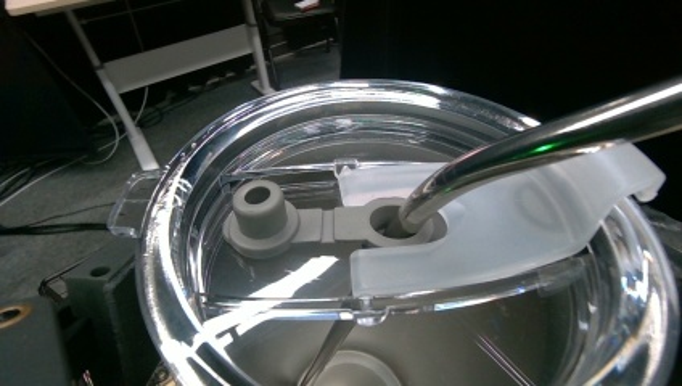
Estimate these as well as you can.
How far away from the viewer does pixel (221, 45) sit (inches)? 70.2 inches
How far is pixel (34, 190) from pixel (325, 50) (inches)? 72.9 inches
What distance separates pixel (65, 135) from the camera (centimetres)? 143.5 centimetres
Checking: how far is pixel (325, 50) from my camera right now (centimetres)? 246.0 centimetres
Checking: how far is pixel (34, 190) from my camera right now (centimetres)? 152.7 centimetres
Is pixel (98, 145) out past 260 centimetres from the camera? No
